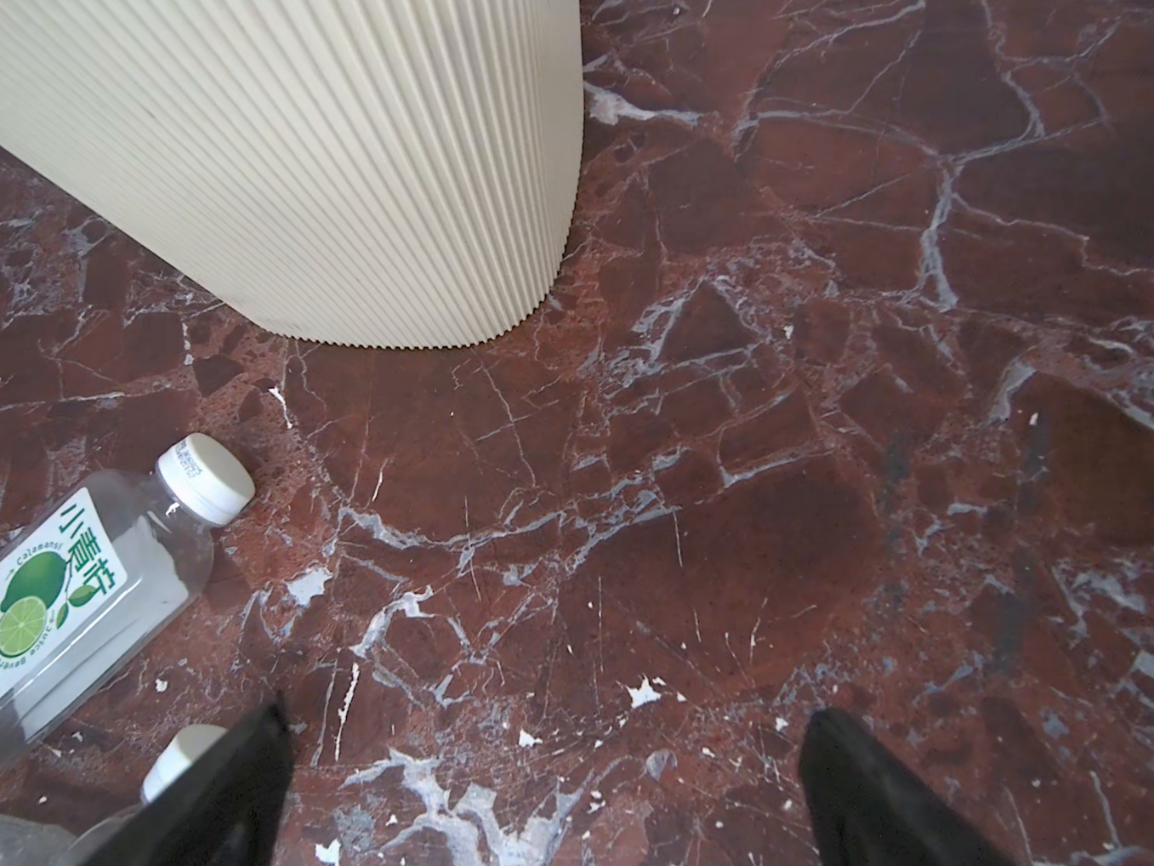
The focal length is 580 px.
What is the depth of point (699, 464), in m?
0.258
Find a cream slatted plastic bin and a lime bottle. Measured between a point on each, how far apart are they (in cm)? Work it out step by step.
Cream slatted plastic bin: at (290, 73), depth ≈ 14.3 cm
Lime bottle: at (1, 662), depth ≈ 23.6 cm
Gap in the image plane ≈ 23.8 cm
Depth gap = 23.6 - 14.3 = 9.3 cm
Total distance = sqrt(gap in the image plane^2 + depth gap^2) = sqrt(23.8^2 + 9.3^2) = 25.6 cm
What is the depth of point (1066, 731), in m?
0.204
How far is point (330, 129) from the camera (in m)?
0.160
